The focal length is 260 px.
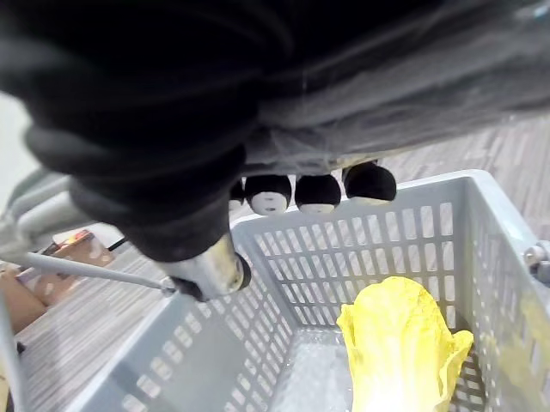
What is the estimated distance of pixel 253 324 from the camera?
30.7 centimetres

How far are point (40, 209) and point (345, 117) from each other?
0.112 m

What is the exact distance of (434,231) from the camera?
0.750ft

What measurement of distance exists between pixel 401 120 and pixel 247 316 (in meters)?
0.283

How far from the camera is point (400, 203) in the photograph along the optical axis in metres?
0.231

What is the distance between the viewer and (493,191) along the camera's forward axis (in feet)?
0.535

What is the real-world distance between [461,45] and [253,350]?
31.4cm

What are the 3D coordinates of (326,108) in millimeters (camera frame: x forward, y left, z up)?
(61, -14, 26)

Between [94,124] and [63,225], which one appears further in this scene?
[63,225]

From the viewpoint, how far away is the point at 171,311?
22.1cm

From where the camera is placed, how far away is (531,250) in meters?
0.111

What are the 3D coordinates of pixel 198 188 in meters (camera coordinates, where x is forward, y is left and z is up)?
(0.066, 0.018, 0.007)

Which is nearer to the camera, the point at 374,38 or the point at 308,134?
the point at 374,38

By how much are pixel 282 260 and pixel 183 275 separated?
0.234 meters

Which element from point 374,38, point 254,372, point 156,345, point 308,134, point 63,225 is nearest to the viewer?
point 374,38

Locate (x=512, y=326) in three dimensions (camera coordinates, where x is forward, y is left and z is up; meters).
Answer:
(0.132, -0.127, -0.058)

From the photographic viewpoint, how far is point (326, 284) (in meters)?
0.309

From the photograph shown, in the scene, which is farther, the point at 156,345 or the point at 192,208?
the point at 156,345

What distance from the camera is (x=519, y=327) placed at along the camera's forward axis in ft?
0.404

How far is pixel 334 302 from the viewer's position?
315mm

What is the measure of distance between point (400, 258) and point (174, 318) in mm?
218

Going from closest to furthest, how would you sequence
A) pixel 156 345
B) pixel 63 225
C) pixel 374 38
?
1. pixel 374 38
2. pixel 63 225
3. pixel 156 345

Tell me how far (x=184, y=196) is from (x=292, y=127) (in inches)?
1.31
